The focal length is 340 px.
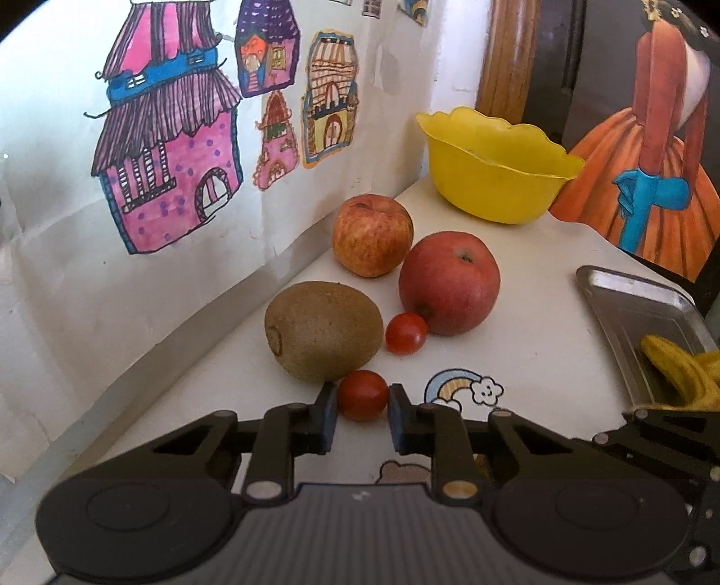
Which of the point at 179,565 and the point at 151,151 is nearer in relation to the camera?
the point at 179,565

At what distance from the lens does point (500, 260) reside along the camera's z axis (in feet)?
1.025

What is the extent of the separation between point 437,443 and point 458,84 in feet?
1.729

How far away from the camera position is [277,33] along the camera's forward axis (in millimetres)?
130

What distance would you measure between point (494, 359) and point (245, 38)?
239mm

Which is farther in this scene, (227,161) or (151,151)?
(227,161)

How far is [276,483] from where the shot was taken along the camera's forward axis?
6.2 cm

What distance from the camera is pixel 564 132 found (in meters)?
0.547

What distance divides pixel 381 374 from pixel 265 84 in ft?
0.579

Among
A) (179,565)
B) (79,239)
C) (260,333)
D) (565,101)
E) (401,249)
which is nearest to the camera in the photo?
(179,565)

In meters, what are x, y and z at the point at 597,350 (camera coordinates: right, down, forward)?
(0.194, 0.031, 0.224)

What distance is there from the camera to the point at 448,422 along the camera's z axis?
0.303ft

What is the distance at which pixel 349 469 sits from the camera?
14.3 centimetres

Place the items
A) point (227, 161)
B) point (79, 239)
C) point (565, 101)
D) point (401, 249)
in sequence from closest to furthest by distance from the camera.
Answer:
point (79, 239)
point (227, 161)
point (401, 249)
point (565, 101)

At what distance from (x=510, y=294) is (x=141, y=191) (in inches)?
10.75

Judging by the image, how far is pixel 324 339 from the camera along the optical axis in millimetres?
154

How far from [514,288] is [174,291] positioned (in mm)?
264

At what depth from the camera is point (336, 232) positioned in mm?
242

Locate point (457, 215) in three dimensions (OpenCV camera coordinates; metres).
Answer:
(0.116, -0.118, 0.382)

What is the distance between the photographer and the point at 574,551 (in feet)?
0.116

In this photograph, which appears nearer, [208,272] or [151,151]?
[151,151]

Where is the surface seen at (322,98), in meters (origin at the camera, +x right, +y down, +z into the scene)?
(-0.028, -0.151, 0.199)

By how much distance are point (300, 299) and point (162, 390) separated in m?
0.094
